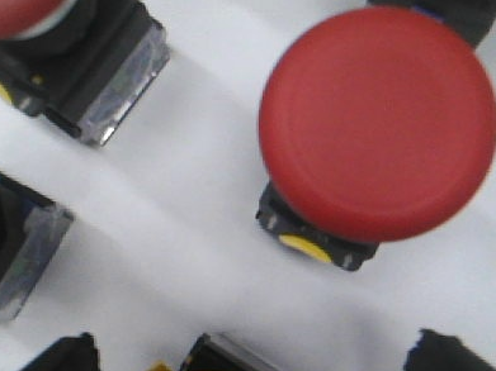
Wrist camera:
Measure the width of the red button at (377, 119) from the image. about 3.8 centimetres
